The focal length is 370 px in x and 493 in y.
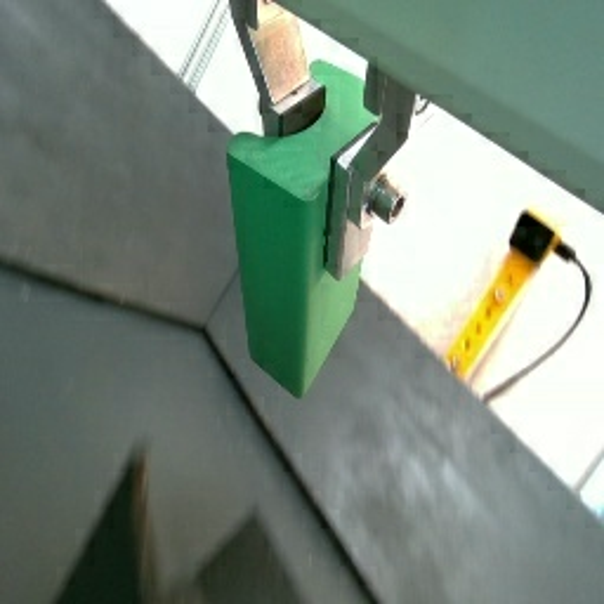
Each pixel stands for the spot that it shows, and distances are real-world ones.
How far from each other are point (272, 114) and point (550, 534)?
358mm

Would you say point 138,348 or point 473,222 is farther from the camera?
point 473,222

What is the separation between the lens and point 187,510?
0.227 m

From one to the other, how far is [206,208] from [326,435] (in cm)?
23.8

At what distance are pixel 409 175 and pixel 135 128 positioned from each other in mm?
397

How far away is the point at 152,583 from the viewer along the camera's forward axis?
0.107 metres

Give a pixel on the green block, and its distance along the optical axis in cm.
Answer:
(296,248), 13.2 cm

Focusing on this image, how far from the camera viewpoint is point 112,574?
112mm

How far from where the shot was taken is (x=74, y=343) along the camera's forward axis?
0.263m

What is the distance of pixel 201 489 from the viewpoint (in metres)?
0.250

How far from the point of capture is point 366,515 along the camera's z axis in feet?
1.034

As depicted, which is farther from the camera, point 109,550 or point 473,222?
point 473,222

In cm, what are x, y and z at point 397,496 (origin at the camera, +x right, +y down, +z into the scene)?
(9.1, 12.8, 32.6)

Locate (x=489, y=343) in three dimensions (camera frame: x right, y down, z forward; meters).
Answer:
(0.240, 0.036, 0.453)

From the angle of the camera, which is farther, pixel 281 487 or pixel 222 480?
pixel 281 487

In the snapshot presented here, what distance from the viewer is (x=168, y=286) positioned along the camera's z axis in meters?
0.382

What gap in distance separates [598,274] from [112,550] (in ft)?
1.793

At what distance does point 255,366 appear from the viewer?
0.396m
